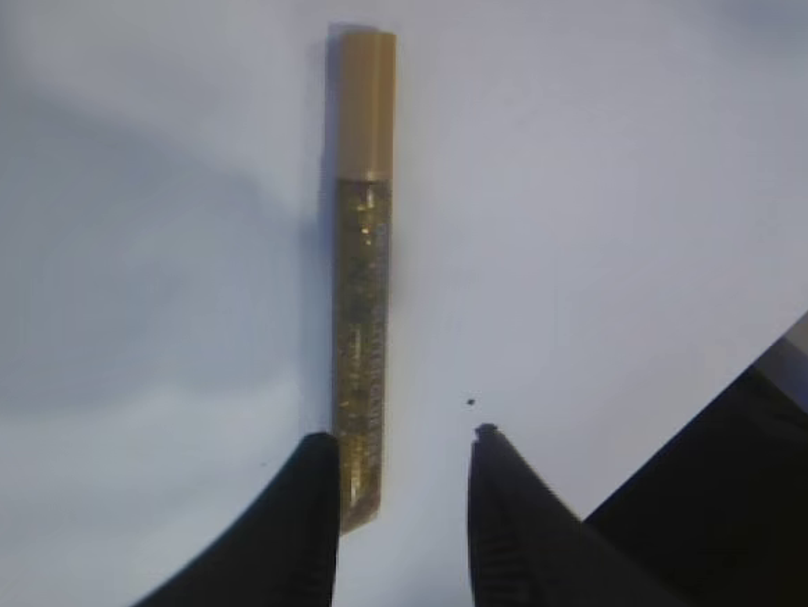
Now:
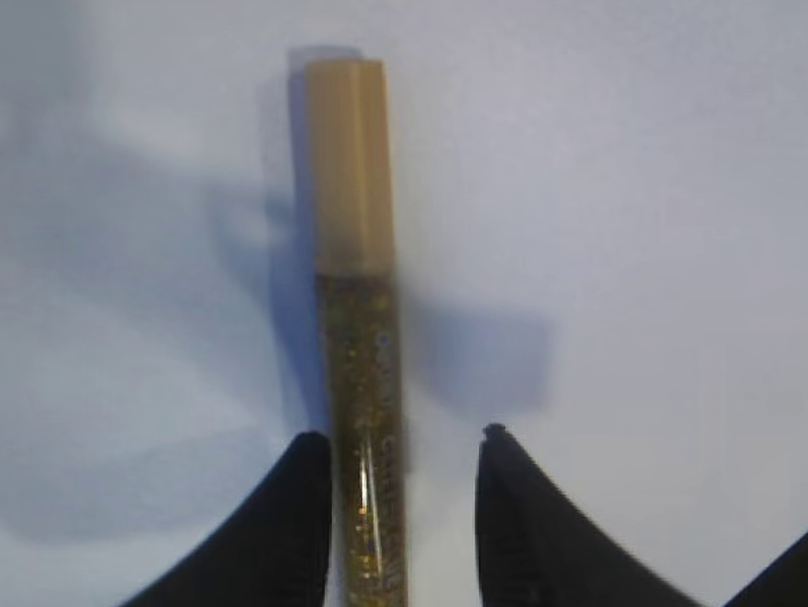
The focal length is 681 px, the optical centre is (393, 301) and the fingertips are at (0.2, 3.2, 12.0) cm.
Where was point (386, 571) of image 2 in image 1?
[369, 414]
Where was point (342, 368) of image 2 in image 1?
[350, 249]
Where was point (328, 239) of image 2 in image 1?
[347, 155]
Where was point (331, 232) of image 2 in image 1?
[350, 150]
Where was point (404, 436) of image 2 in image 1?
[388, 305]
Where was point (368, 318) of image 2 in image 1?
[372, 212]
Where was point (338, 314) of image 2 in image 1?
[351, 206]
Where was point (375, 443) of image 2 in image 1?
[368, 312]
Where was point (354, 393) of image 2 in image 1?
[357, 268]
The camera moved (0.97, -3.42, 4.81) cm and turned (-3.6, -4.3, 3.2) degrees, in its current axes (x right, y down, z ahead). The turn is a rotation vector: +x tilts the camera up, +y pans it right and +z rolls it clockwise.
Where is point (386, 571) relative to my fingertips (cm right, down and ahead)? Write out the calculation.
Match in image 1: (369, 414)
Lens distortion: small
Without the rotation = (369, 414) rotated by (3.6, 4.3, -3.2) degrees = (425, 370)
Disparity in y = 370 - 571 = -201 px
Pixels from centre = 370 - 301 = 69 px
Depth = (focal length * move down - pixels from centre * move ahead) / disparity = (681 * (-3.42) - 69 * 4.81) / (-201) = (-2329.02 - 331.89) / (-201) = -2660.91 / (-201) = 13.2 cm
Right of the camera = (x - centre x) * depth / focal length = (386 - 393) * 13.2 / 681 = -0.1 cm
Down from the camera = (y - centre y) * depth / focal length = (571 - 301) * 13.2 / 681 = 5.2 cm
From the fingertips = (right, down, depth) - fingertips = (-0.1, 5.2, 13.2) - (0.2, 3.2, 12.0) = (-0.3, 2.0, 1.2) cm
Is that point where the fingertips would close? no
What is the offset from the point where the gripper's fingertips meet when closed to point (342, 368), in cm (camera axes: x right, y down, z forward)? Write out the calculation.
Match in image 1: (350, 249)
Lens distortion: small
Without the rotation = (350, 249) rotated by (3.6, 4.3, -3.2) degrees = (397, 207)
Disparity in y = 207 - 368 = -161 px
Pixels from centre = 207 - 301 = -94 px
Depth = (focal length * move down - pixels from centre * move ahead) / disparity = (681 * (-3.42) - (-94) * 4.81) / (-161) = (-2329.02 - (-452.14)) / (-161) = -1876.88 / (-161) = 11.7 cm
Right of the camera = (x - centre x) * depth / focal length = (342 - 393) * 11.7 / 681 = -0.9 cm
Down from the camera = (y - centre y) * depth / focal length = (368 - 301) * 11.7 / 681 = 1.2 cm
From the fingertips = (right, down, depth) - fingertips = (-0.9, 1.2, 11.7) - (0.2, 3.2, 12.0) = (-1.1, -2.0, -0.3) cm
Is that point where the fingertips would close? no
